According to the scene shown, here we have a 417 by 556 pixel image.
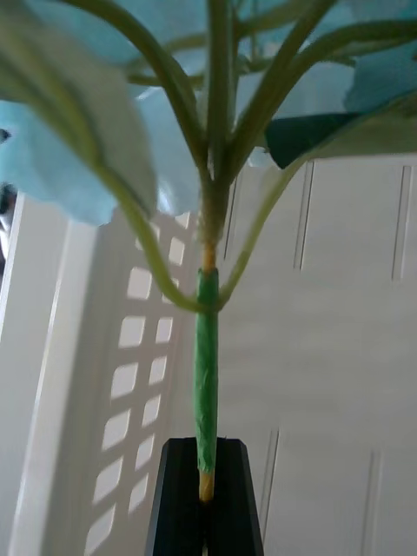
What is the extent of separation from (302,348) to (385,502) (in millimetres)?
101

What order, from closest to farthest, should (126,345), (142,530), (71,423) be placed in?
(71,423), (126,345), (142,530)

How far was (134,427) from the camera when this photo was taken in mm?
197

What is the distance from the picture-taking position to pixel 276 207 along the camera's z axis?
239 mm

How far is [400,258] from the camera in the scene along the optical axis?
8.51 inches

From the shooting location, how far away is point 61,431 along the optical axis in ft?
0.48

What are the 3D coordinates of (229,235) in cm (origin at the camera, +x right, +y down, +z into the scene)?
(1.7, -3.0, 24.4)

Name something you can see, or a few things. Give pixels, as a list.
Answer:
- blue flower (52,165)

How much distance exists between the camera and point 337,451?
0.21 meters

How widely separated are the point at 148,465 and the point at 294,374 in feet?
0.36

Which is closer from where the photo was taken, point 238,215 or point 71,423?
point 71,423

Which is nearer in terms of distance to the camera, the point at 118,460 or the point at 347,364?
the point at 118,460

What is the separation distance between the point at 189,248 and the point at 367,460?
0.578 ft

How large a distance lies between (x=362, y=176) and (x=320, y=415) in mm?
160

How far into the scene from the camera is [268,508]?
215 mm

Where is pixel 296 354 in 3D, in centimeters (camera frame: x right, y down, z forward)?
(5.9, 5.0, 22.4)

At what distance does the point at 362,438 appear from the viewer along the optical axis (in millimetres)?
208

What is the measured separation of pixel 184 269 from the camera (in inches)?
9.45
